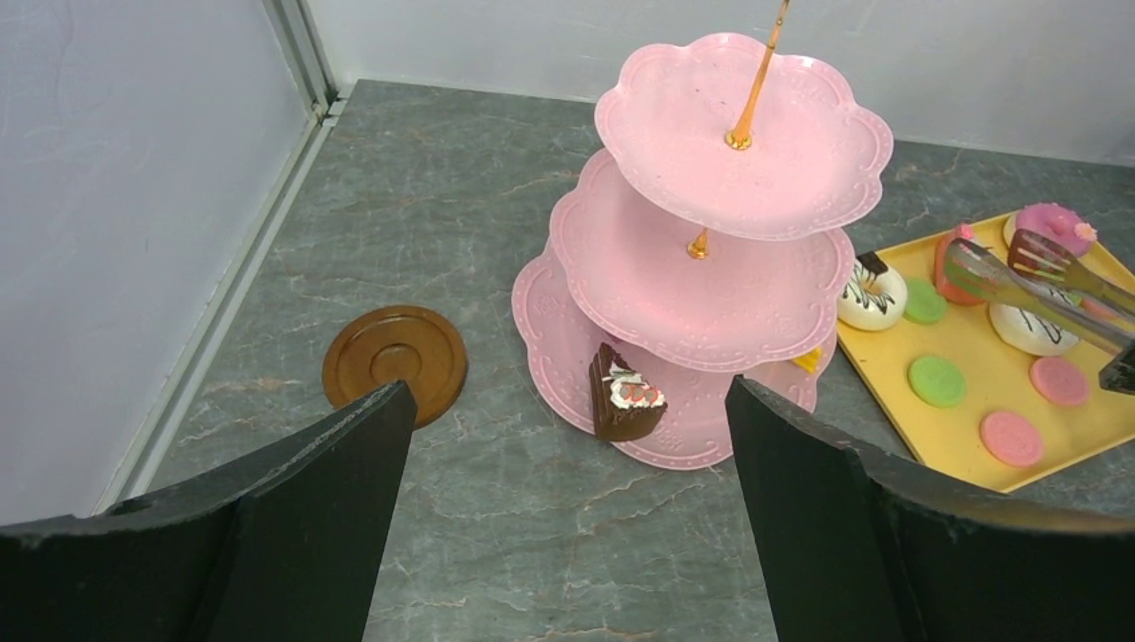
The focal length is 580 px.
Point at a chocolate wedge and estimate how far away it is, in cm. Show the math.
Pixel: (628, 401)
Endpoints: (593, 424), (639, 373)
Apparent size = sqrt((639 - 593)^2 + (424 - 373)^2) = 69 px
Real size ≈ 4.9 cm
Depth = focal length * real size / apparent size = 580 * 4.9 / 69 = 41.2 cm
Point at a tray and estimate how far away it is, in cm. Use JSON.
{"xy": [1090, 428], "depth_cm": 45.8}
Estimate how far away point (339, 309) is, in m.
0.487
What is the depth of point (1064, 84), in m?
0.576
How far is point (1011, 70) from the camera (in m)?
0.569
